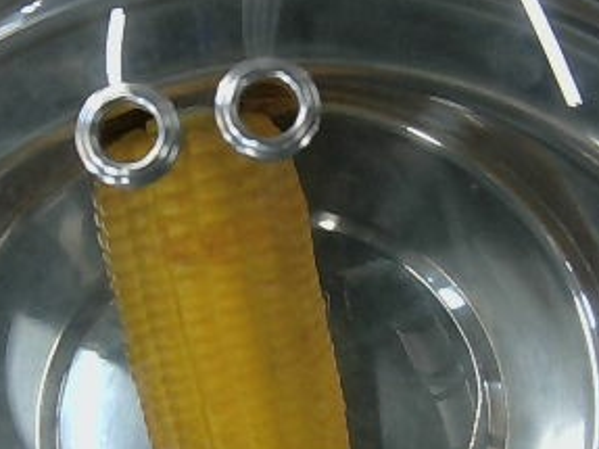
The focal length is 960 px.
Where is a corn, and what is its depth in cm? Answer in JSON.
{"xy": [216, 331], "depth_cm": 21.9}
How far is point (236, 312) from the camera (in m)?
0.218
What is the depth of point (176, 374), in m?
0.225
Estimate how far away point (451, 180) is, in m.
0.257
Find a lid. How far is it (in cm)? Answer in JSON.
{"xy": [581, 205], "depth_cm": 22.5}
